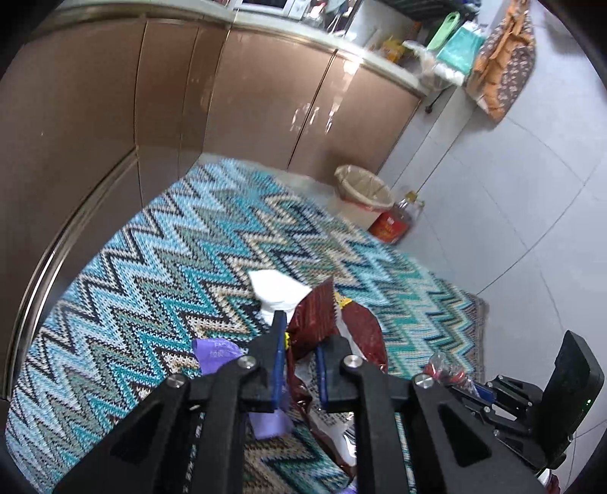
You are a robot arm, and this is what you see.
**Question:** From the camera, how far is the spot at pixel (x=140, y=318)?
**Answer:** The distance from the camera to the spot at pixel (x=140, y=318) is 18.1 centimeters.

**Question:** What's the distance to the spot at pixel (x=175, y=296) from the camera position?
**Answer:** From the lens, the spot at pixel (x=175, y=296) is about 20.8 centimeters away.

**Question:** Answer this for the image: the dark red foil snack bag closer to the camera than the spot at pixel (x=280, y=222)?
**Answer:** Yes

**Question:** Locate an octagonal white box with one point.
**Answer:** No octagonal white box in view, so I can't say.

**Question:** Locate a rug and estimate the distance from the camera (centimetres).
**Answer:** (x=152, y=258), 22.1 centimeters

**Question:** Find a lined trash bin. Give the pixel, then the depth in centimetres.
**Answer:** (x=362, y=198), 85.6 centimeters

